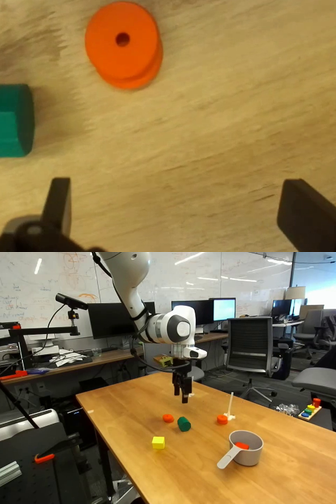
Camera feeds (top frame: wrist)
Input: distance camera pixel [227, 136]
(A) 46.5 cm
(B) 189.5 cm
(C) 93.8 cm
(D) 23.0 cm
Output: D
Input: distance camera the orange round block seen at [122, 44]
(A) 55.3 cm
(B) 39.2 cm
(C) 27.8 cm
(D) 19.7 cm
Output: D
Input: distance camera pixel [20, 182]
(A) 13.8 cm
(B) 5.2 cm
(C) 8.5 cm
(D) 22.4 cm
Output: D
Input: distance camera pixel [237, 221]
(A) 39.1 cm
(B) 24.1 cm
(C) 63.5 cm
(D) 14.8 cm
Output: B
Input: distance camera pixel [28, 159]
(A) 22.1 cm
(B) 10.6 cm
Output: A
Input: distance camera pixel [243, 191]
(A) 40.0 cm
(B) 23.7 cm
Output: B
